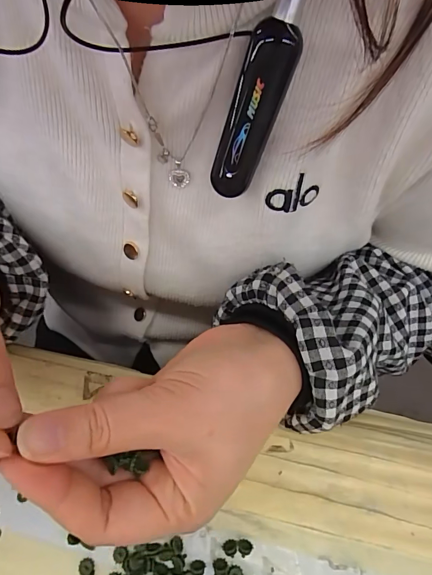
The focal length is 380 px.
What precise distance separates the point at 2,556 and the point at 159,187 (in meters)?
0.201

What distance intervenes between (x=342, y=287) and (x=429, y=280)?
0.280ft

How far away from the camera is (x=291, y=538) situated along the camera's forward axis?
18.5 cm

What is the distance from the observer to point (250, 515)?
0.190m

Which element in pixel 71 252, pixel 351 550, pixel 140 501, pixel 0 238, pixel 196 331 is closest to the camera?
pixel 140 501

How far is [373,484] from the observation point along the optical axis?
19.0cm

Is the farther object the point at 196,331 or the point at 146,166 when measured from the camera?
the point at 196,331

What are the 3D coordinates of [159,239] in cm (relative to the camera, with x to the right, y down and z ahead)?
(-3.4, -2.9, 22.7)

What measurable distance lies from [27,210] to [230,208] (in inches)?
5.29

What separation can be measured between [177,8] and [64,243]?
152mm

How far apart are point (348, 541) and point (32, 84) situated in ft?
0.895

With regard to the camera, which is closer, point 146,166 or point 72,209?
point 146,166

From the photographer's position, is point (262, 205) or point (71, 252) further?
point (71, 252)

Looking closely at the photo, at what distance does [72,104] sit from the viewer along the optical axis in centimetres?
19.0

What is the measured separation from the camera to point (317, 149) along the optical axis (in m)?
0.171

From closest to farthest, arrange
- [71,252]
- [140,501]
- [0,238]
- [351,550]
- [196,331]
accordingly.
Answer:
1. [140,501]
2. [351,550]
3. [0,238]
4. [71,252]
5. [196,331]

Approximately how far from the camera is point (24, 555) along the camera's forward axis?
18.2cm

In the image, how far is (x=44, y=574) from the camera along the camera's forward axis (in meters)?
0.179

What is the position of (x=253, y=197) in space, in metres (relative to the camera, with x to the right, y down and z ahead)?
(0.019, -0.046, 0.191)

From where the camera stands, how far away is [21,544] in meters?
0.184

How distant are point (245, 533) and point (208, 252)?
148 millimetres

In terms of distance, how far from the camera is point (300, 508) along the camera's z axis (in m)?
0.189

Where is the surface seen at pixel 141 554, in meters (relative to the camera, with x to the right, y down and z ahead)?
(-0.036, 0.127, 0.180)
